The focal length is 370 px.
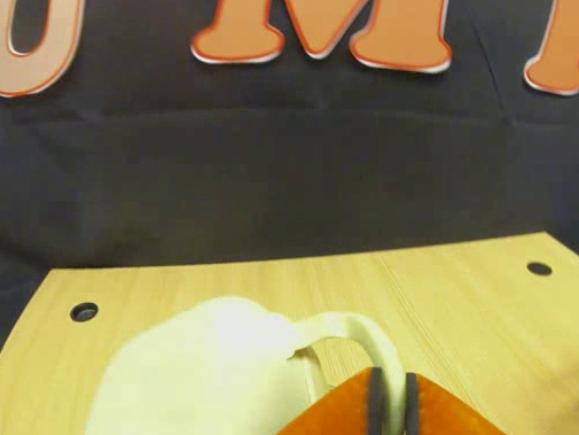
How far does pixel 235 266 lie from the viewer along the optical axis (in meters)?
0.798

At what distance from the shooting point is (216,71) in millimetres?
520

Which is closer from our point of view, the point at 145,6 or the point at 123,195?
the point at 145,6

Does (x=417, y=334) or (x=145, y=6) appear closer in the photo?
(x=145, y=6)

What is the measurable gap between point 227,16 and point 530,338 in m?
0.787

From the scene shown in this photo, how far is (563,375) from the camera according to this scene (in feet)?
1.383

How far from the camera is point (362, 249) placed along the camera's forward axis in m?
0.783

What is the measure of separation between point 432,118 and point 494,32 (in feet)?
0.716

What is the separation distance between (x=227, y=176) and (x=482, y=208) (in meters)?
0.555

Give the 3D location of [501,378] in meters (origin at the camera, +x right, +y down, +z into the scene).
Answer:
(0.312, 0.293, 0.452)

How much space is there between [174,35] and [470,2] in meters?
0.474

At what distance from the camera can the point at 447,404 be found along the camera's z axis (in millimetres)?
102

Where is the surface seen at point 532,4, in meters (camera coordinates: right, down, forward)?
(0.396, -0.448, 0.444)

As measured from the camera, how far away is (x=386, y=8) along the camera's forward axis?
1.525ft

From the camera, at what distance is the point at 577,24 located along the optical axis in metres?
0.457

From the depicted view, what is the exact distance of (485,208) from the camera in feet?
2.439

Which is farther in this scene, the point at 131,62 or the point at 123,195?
the point at 123,195

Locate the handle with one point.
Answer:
[364,334]
